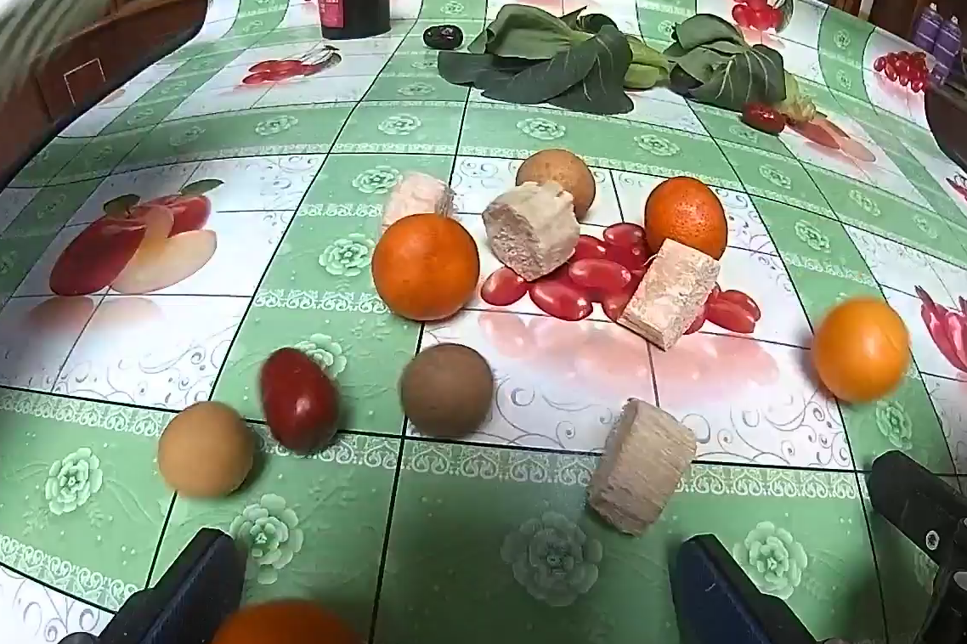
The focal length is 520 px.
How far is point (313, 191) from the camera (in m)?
0.20
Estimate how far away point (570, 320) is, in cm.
15.5
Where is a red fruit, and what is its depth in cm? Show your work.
Location: (299, 401)
Edge pixels: (261, 407), (339, 393)
Apparent size = sqrt((339 - 261)**2 + (407 - 393)**2) = 79 px
Physical size ~ 1.9 cm
Distance = focal length * physical size / apparent size = 520 * 1.9 / 79 = 12.5 cm
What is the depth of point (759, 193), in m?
0.21
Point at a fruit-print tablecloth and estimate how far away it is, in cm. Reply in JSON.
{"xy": [507, 609], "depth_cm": 10.7}
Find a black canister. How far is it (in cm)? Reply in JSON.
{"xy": [356, 2], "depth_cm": 30.6}
